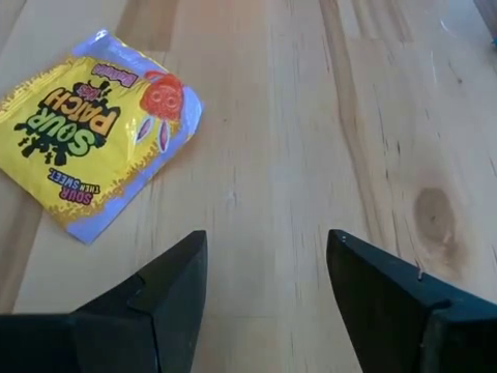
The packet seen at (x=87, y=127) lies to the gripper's left.
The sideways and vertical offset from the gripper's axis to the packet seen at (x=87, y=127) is 0.07 m to the left and 0.03 m up.
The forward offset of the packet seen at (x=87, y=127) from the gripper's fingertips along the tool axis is 0.03 m.
